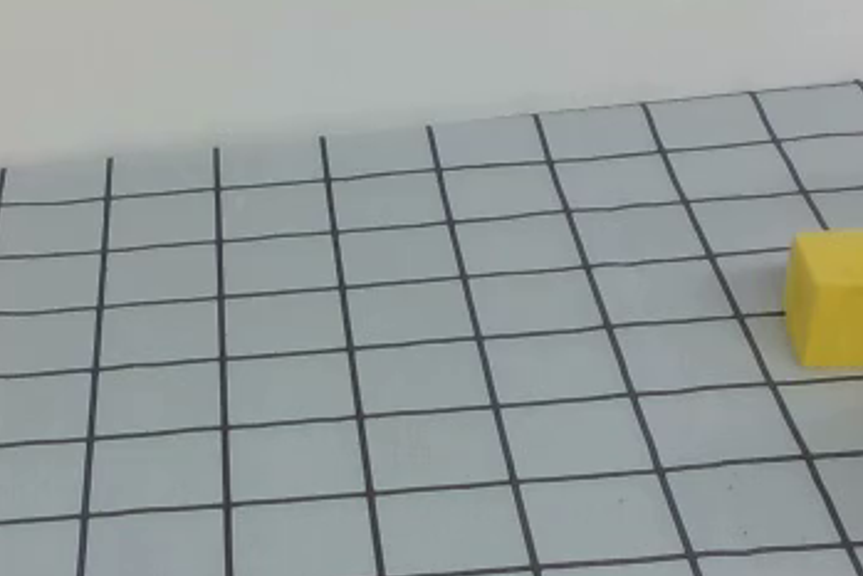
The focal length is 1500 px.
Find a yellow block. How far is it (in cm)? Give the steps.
Position in the image: (851, 295)
Edge pixels: (854, 231), (854, 367)
Size in pixels = 367 - 231 = 136 px
Physical size ~ 5.0 cm
Distance from the camera = focal length * physical size / size in pixels = 1500 * 5.0 / 136 = 55.1 cm
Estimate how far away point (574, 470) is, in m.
0.523
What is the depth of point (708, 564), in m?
0.485
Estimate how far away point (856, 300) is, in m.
0.535
